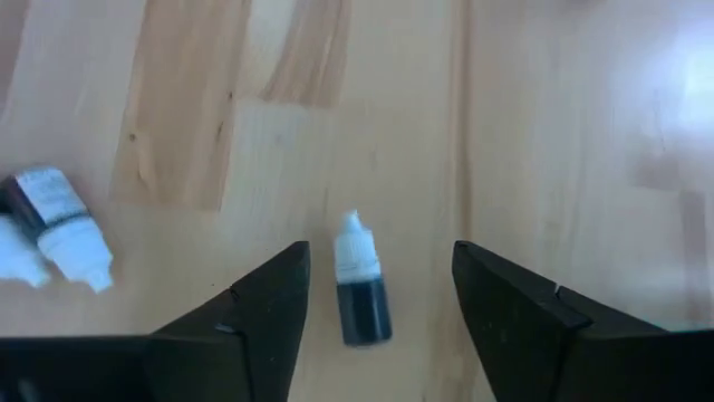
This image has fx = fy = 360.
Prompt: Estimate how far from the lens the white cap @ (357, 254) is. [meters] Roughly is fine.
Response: It's roughly 0.13m from the lens.

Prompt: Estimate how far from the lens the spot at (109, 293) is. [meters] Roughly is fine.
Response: It's roughly 0.14m from the lens.

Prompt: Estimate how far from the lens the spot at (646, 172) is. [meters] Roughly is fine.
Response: It's roughly 0.17m from the lens.

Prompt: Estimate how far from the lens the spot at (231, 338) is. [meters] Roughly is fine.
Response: It's roughly 0.06m from the lens.

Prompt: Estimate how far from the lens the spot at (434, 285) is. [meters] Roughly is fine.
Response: It's roughly 0.15m from the lens.

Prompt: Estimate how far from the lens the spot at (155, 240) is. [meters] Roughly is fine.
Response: It's roughly 0.14m from the lens.

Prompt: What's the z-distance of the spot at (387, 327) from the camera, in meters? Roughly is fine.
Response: Close to 0.13m.

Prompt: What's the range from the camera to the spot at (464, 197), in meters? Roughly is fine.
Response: 0.16m or so.

